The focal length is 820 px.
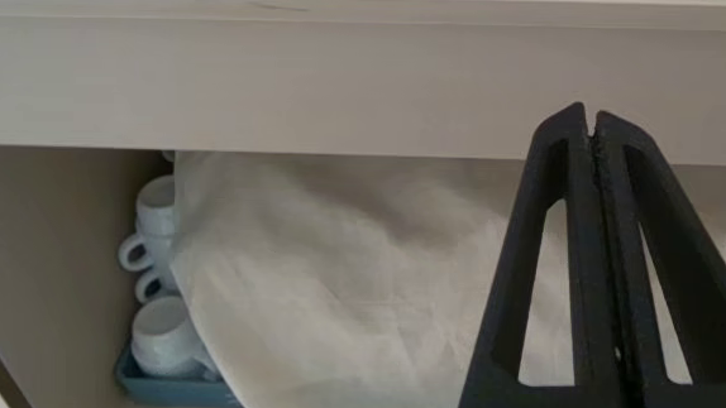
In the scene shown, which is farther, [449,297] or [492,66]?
[449,297]

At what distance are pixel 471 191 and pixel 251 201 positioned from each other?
0.200m

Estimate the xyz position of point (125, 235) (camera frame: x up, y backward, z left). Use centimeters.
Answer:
(-2.9, -85.7, 22.2)

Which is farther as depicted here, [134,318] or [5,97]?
[134,318]

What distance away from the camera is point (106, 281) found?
0.832 meters

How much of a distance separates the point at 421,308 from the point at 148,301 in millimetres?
296

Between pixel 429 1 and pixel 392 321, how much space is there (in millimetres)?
379

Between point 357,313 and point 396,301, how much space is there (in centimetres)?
3.7

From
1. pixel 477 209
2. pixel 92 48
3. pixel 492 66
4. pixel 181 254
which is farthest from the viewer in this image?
pixel 181 254

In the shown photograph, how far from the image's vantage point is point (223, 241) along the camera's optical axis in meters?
0.765

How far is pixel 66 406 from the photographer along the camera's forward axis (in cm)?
78.6

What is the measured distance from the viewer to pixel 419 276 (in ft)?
2.330

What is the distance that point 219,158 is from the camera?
0.793m

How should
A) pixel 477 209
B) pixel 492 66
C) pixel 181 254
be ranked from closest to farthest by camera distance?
pixel 492 66 < pixel 477 209 < pixel 181 254

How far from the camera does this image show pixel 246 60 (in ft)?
1.479

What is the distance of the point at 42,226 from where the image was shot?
0.740 m

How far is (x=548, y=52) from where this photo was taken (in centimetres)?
40.5

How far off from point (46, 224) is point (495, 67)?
0.466 metres

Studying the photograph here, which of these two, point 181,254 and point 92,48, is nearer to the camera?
point 92,48

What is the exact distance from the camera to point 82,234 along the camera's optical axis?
0.794m

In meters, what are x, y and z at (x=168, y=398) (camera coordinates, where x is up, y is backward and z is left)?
(-0.185, -0.846, 0.179)

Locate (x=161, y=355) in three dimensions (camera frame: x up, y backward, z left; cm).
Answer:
(-14.0, -82.6, 18.2)

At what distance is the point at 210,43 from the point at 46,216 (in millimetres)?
357
